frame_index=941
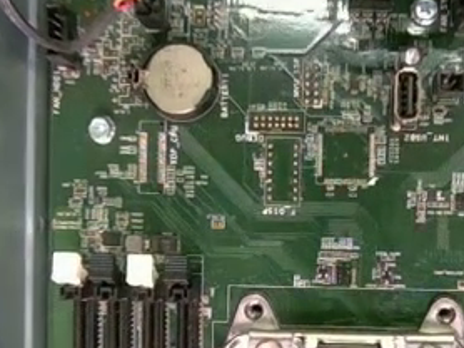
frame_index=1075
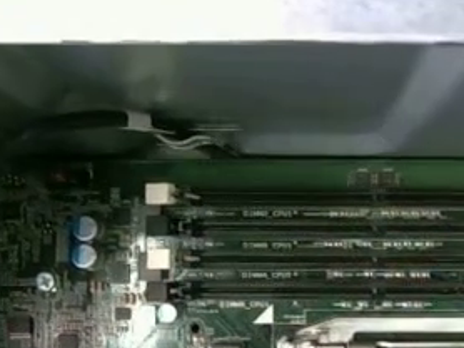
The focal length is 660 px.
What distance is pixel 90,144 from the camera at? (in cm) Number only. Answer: 21.5
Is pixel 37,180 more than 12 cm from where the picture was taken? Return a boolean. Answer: true
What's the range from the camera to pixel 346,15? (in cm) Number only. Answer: 7.5
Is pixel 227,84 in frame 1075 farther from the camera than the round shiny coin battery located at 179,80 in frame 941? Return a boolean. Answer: false
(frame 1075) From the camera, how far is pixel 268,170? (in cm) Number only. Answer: 22.3
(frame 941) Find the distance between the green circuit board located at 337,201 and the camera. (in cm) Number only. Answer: 19.1
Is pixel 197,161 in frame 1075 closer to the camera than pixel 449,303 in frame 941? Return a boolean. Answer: false
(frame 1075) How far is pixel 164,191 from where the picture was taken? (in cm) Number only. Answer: 20.8
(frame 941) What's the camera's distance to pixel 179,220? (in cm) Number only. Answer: 19.9
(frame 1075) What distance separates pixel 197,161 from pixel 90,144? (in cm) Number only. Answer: 3.4
